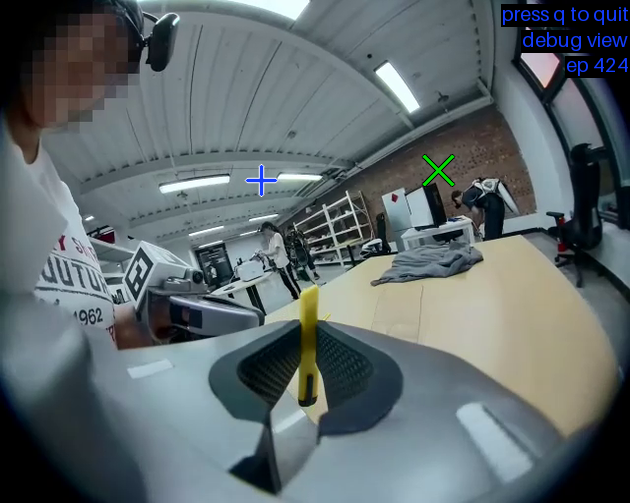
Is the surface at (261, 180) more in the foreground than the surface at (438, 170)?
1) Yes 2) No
2
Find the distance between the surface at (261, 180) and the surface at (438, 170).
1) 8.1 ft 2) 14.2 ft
2
